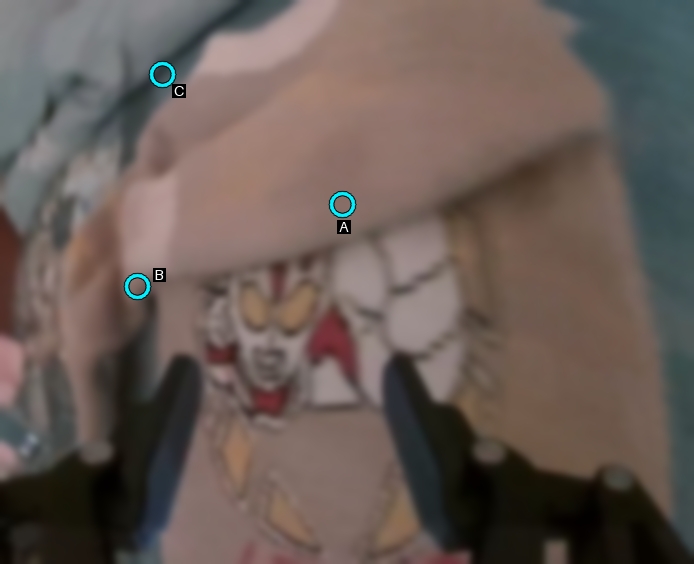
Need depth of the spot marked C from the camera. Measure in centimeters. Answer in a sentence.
The z-distance from the camera to the spot marked C is 39.6 cm.
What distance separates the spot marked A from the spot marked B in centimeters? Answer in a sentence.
The actual distance between the spot marked A and the spot marked B is close to 18.9 cm.
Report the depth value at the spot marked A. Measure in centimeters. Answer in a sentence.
Looking through the camera, the spot marked A is about 20.5 cm away.
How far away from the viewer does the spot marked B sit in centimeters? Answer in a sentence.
From where the picture was taken, the spot marked B is about 31.0 cm away.
